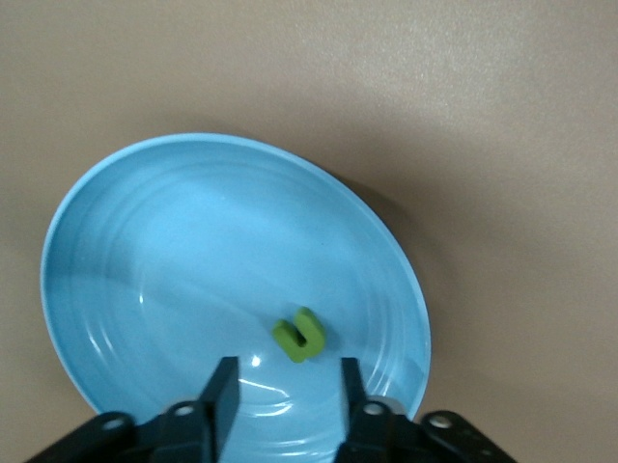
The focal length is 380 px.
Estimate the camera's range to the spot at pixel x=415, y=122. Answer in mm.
158 millimetres or so.

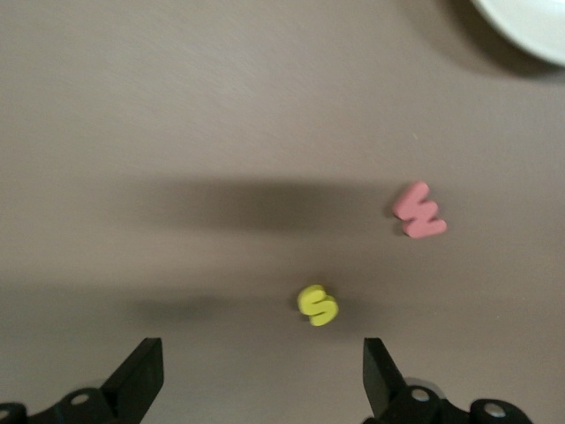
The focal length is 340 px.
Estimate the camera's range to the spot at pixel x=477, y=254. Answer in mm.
226 millimetres or so.

